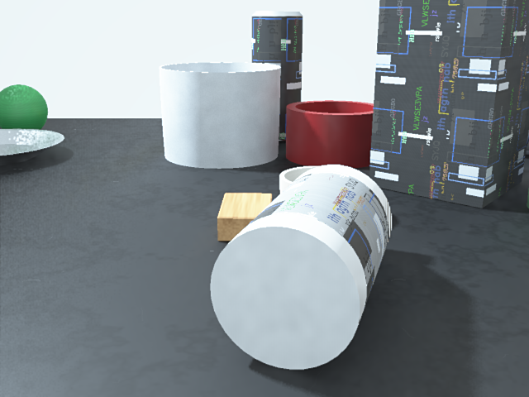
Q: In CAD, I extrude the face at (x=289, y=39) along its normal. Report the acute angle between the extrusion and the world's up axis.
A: 90°
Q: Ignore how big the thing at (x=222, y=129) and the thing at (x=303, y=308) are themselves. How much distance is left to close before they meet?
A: 18.6 centimeters
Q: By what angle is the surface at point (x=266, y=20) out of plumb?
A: 1°
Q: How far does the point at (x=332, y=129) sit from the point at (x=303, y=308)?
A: 31.9 centimeters
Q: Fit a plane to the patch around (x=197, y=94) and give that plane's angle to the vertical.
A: 0°
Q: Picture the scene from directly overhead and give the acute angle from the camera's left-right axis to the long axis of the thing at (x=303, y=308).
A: 72°
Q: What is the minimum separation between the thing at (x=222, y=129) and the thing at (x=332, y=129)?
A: 0.6 centimeters
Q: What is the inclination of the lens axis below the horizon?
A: 17°
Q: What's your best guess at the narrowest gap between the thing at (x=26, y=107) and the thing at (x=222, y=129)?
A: 16.1 centimeters
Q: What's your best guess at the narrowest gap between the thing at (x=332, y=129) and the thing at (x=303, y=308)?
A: 17.8 centimeters
